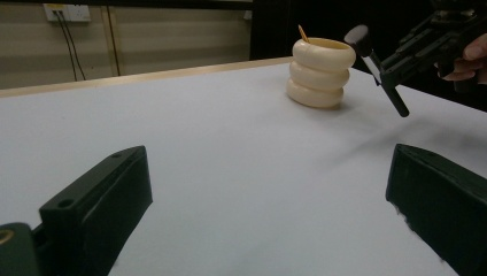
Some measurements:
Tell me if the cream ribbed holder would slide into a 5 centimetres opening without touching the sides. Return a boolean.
false
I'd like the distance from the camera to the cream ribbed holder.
Looks like 37.6 centimetres.
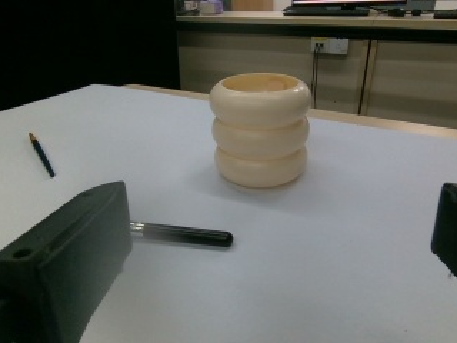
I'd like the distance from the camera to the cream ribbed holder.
Looks like 27.4 centimetres.
